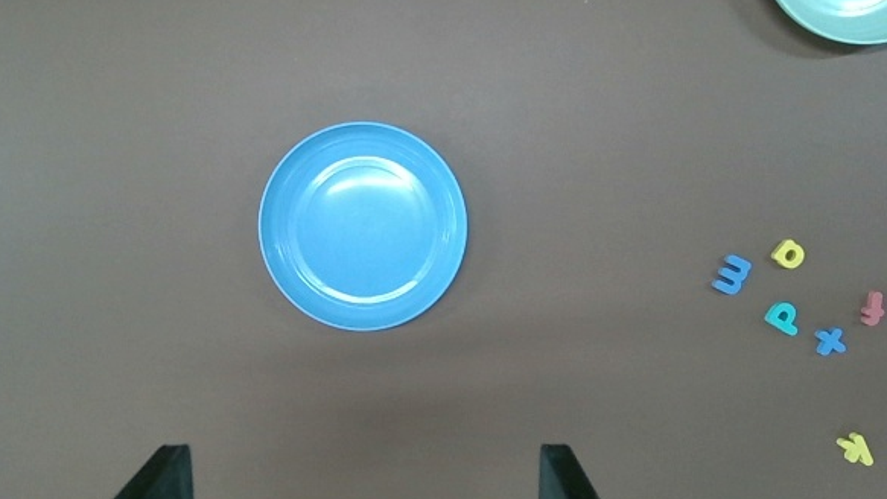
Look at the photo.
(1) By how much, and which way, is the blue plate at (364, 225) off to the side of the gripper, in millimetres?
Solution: 30 mm to the left.
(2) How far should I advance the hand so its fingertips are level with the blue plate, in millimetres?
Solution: 416 mm.
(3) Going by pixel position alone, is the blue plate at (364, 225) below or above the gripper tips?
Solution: Above.
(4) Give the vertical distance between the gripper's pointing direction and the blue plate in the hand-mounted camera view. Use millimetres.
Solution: 35 mm up.
